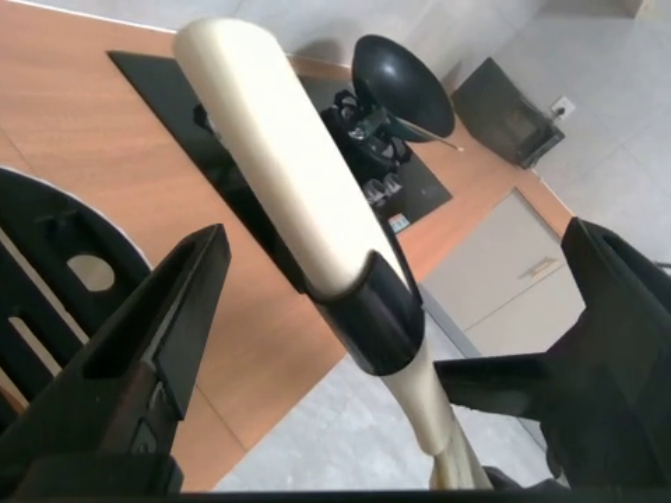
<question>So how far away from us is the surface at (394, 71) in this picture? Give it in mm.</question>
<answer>about 1020 millimeters</answer>
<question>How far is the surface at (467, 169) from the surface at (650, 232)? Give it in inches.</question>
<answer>about 35.2 inches</answer>
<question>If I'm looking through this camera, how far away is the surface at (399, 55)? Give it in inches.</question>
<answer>about 39.7 inches</answer>
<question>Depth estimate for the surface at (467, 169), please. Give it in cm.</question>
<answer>about 138.8 centimeters</answer>
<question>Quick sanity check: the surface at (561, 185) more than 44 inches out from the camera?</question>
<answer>yes</answer>
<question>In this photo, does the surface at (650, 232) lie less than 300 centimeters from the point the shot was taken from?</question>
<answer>yes</answer>
